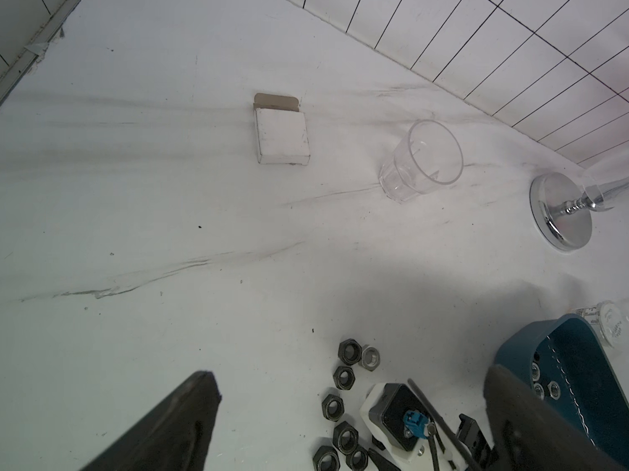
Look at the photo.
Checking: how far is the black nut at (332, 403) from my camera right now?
The estimated depth of the black nut at (332, 403) from the camera is 304 mm.
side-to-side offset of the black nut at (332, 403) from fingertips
Relative to the jaws, the side-to-side position of the black nut at (332, 403) is 7 mm left.
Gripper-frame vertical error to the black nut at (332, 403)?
The gripper's vertical error to the black nut at (332, 403), expressed in its own frame, is 215 mm down.
